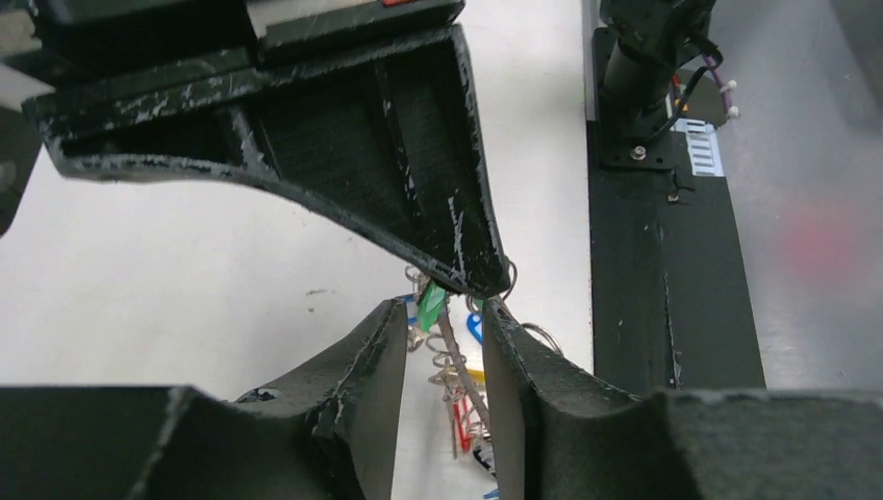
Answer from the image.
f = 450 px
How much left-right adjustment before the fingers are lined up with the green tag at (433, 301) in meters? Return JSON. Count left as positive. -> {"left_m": 0.006}
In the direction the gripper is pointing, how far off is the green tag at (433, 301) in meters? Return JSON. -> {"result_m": 0.045}
